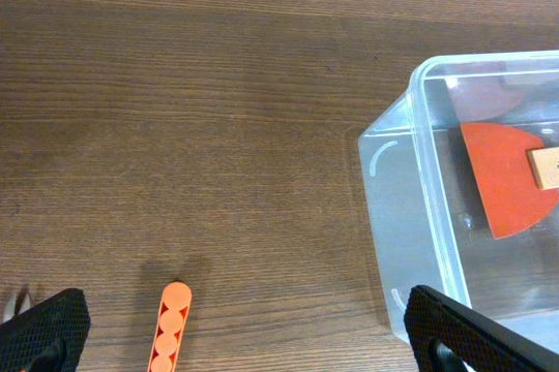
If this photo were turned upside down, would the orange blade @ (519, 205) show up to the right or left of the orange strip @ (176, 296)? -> left
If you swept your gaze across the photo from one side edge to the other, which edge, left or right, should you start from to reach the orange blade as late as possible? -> left
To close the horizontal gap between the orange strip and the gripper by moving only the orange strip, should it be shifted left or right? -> right
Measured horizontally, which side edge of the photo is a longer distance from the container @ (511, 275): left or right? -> left
